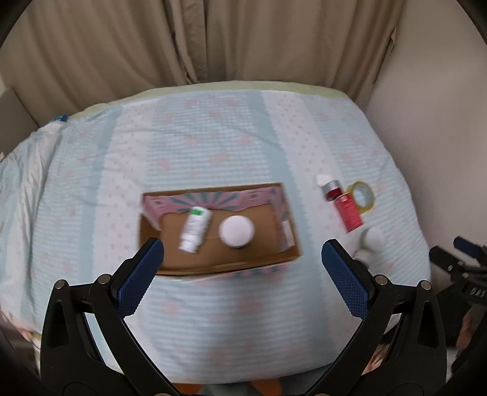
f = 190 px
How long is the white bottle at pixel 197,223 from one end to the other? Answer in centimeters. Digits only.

10.4

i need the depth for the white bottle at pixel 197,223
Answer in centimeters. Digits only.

39.0

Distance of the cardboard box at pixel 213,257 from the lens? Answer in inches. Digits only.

15.5

